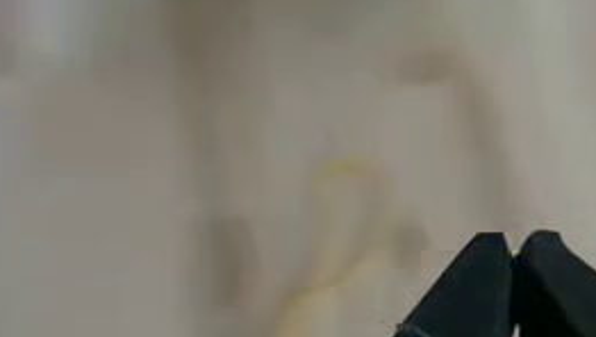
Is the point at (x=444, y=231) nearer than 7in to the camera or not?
Nope
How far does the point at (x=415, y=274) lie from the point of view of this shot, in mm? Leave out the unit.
276
